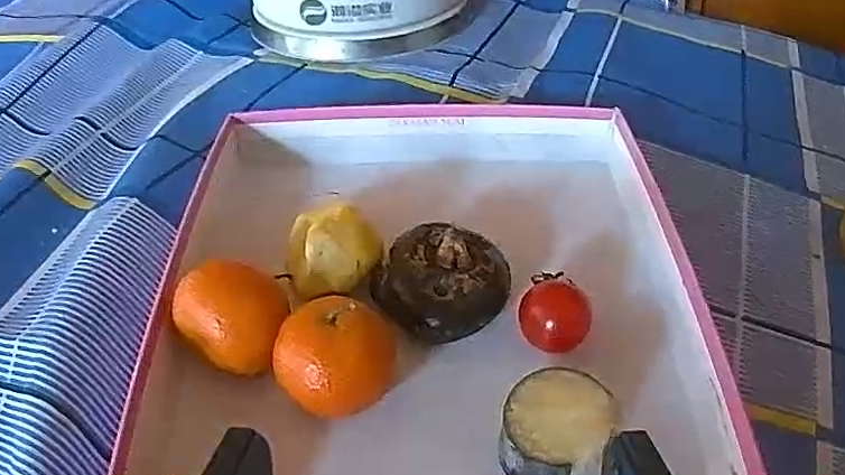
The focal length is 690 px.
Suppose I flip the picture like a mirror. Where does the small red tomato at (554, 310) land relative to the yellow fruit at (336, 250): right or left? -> left
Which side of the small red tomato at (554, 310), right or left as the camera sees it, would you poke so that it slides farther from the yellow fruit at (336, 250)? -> left
